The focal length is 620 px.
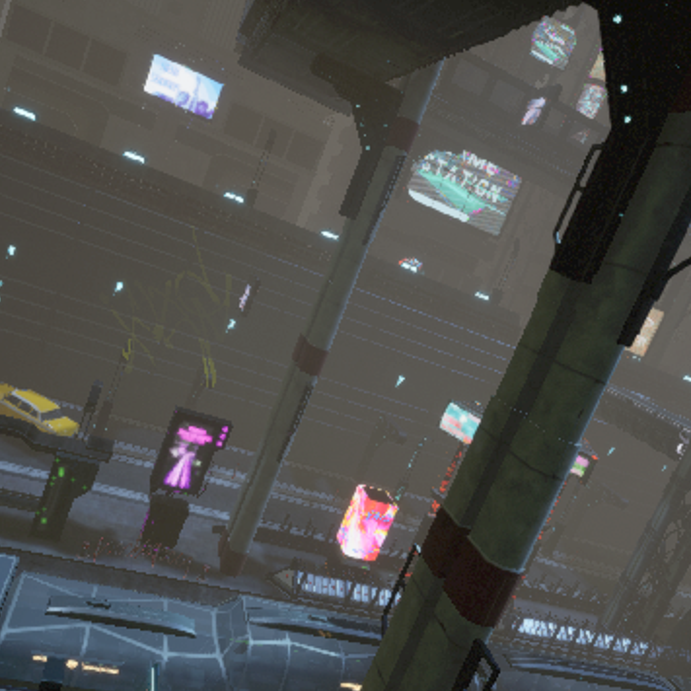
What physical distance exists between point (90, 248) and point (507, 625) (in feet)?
94.4

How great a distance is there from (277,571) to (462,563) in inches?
664

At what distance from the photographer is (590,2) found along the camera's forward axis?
9.55 m

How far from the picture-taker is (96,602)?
1418cm

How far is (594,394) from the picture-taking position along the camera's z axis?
10304 millimetres

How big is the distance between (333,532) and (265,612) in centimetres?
1778

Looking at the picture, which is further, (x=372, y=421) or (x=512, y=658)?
(x=372, y=421)

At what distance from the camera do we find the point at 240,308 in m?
35.3

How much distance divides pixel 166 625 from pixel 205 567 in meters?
10.2

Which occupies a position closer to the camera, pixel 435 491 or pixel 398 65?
pixel 398 65

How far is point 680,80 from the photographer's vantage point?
9955mm

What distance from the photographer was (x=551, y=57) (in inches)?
1856

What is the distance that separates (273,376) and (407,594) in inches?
1051

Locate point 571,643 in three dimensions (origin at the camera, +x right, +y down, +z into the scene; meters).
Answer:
(10.99, 14.51, 30.76)

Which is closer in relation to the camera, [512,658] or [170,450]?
[512,658]

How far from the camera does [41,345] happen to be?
34.6 meters

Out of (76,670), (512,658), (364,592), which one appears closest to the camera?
(76,670)

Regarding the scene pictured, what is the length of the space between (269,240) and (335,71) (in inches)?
610

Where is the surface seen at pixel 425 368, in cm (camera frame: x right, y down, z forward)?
(520, 150, 4096)

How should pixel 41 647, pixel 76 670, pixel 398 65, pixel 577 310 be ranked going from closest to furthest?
pixel 577 310
pixel 76 670
pixel 41 647
pixel 398 65

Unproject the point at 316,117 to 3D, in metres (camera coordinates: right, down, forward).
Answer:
(-2.37, -18.23, 49.54)

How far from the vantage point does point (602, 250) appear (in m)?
10.4

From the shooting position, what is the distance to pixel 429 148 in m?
41.1
